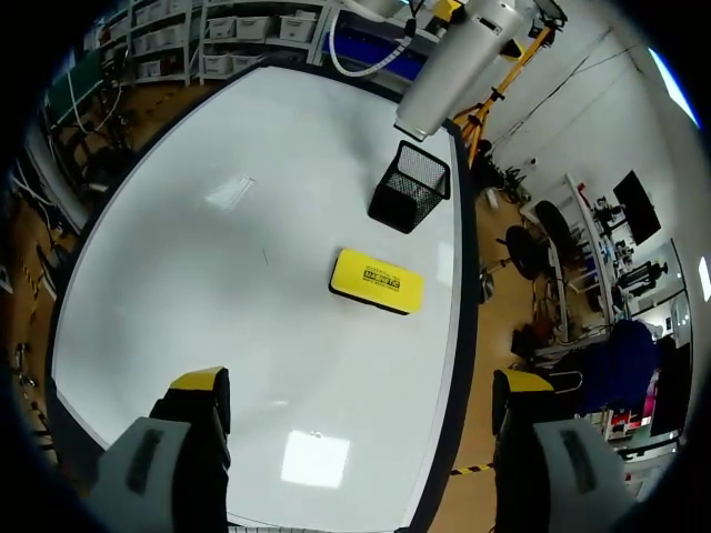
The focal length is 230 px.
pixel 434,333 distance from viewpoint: 29.9 cm.
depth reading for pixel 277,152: 32.5 cm.
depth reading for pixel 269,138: 33.2 cm.
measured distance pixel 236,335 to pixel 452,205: 41.2 cm.
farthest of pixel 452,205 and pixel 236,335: Pixel 452,205.
